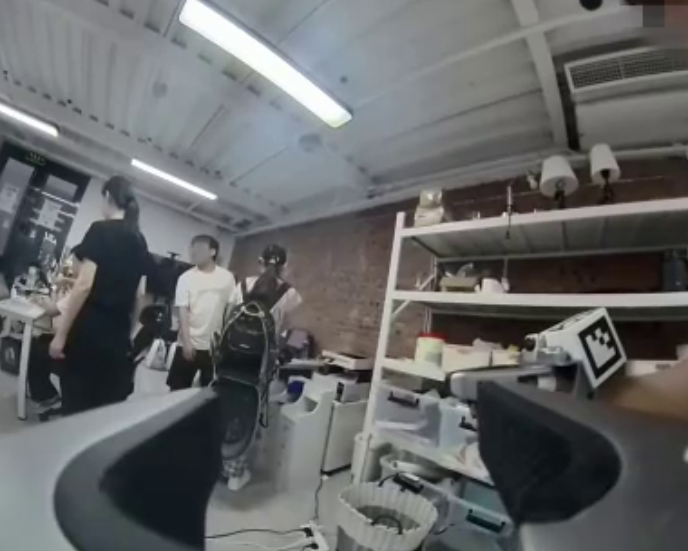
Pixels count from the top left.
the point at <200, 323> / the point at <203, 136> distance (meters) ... 2.1
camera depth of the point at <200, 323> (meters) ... 2.0
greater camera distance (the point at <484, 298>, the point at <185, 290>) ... point at <185, 290>
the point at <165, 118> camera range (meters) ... 2.4
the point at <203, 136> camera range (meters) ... 2.6
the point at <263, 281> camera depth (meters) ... 1.6
